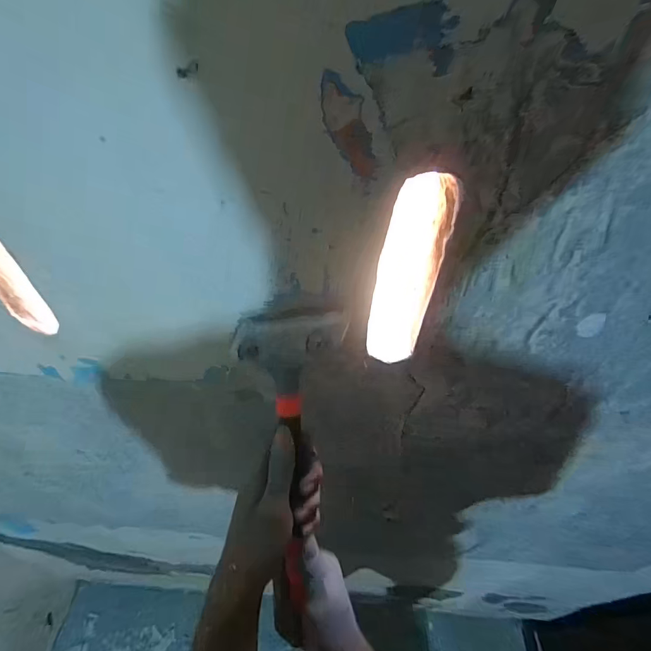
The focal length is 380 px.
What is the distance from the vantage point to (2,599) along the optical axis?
1219 mm

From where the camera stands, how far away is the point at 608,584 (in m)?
1.045

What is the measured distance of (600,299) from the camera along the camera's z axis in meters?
0.281

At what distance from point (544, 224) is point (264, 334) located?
0.212m

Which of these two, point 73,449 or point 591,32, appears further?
point 73,449

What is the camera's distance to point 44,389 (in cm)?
43.8

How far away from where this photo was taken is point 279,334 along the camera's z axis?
1.019 ft

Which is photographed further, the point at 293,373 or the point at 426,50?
the point at 293,373

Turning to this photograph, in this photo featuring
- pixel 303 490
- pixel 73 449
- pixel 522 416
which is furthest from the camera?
pixel 73 449

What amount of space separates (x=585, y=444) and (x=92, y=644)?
6.395 feet

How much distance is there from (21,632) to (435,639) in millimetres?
1579

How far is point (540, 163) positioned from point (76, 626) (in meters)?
2.112

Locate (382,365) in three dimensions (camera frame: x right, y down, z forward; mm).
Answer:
(52, 38, 357)

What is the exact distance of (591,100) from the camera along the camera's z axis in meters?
0.193

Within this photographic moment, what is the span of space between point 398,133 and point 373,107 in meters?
0.019

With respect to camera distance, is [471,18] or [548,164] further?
[548,164]

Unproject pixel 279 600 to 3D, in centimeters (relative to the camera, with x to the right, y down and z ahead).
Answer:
(-4.4, 26.5, 36.2)

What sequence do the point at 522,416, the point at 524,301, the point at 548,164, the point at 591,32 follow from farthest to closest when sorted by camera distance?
the point at 522,416, the point at 524,301, the point at 548,164, the point at 591,32

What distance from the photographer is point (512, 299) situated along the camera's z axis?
11.27 inches

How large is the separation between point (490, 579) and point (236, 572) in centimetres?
136.8

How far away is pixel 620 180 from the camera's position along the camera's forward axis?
0.719 ft

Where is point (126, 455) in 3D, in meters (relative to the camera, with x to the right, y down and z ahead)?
(-0.303, 0.198, 0.574)

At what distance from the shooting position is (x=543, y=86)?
0.190m
